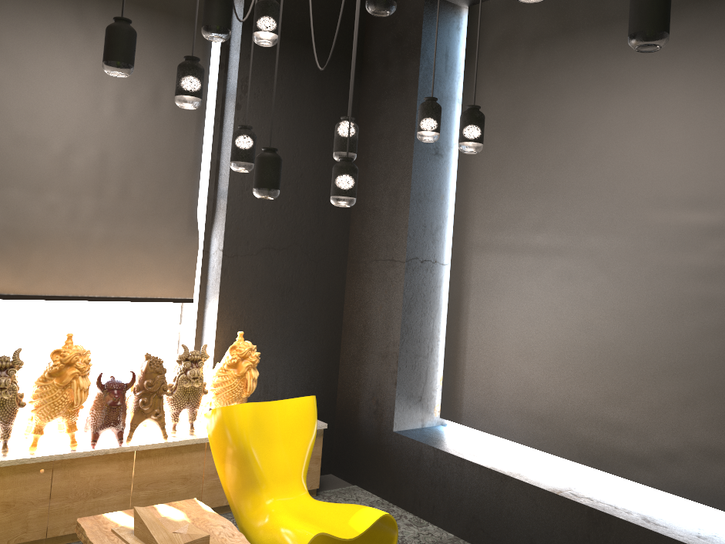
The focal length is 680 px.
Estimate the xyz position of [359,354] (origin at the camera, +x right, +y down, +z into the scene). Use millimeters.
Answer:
(-25, 625, 5287)

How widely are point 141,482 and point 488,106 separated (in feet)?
11.2

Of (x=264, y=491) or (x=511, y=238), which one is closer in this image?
(x=264, y=491)

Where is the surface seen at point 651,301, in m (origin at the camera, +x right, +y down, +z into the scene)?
(1.65, 0.17, 3.94)

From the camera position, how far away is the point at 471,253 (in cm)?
500

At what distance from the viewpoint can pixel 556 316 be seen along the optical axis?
4429 mm

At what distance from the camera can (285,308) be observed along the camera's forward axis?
5121mm

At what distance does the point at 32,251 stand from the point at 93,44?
139 centimetres

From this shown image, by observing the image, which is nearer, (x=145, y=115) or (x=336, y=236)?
(x=145, y=115)

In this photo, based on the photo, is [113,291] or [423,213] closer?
[113,291]

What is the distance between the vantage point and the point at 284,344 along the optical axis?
5138 mm

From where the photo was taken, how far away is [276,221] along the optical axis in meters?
5.02

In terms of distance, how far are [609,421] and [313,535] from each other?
6.33 ft

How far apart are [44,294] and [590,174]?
350 centimetres

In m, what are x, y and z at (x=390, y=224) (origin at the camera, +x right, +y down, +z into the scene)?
(0.21, -0.35, 5.07)

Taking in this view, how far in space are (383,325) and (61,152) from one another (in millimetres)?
2504

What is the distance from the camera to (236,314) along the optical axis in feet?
16.0

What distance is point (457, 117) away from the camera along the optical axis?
516 centimetres

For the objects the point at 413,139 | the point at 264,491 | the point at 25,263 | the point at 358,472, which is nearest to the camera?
the point at 264,491

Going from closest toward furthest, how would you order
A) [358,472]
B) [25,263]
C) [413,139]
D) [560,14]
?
1. [25,263]
2. [560,14]
3. [413,139]
4. [358,472]

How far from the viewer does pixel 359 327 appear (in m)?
5.30

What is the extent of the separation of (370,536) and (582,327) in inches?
69.9

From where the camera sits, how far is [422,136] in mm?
34065
